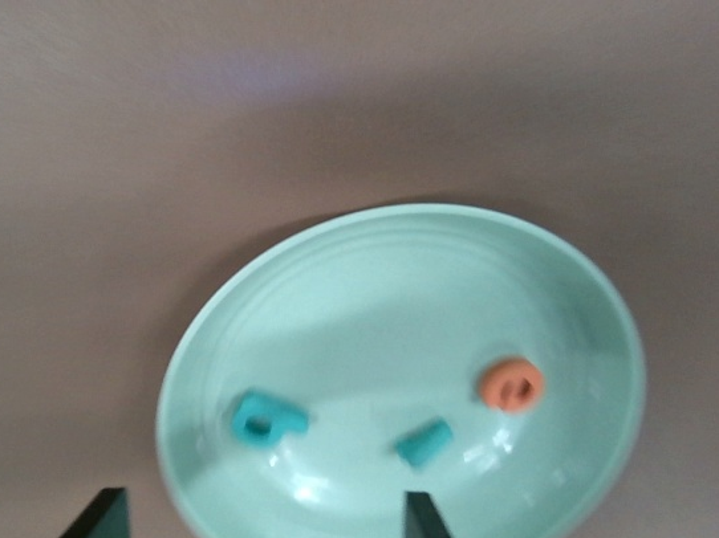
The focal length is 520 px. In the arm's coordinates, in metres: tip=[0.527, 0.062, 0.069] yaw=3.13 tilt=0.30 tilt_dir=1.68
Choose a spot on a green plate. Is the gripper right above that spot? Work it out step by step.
Green plate: at (342, 305)
Where the gripper would land: (272, 400)
Error right in the picture ≈ 0.029 m
Error up in the picture ≈ 0.043 m
Picture right, in the arm's axes = (cos(yaw), sin(yaw)) = (cos(3.13), sin(3.13)) = (-1.000, 0.012)
Picture up, in the arm's axes = (-sin(yaw), cos(yaw)) = (-0.012, -1.000)
Move = error right · picture right + error up · picture up = 0.029 · (-1.000, 0.012) + 0.043 · (-0.012, -1.000) = (-0.030, -0.043) m
Target = tip + move = (0.527, 0.062) + (-0.030, -0.043) = (0.497, 0.019) m
Length of the move = √((-0.030)² + (-0.043)²) = 0.052 m
Lined up (within 0.02 m)? 0.052 ≥ 0.02, so no
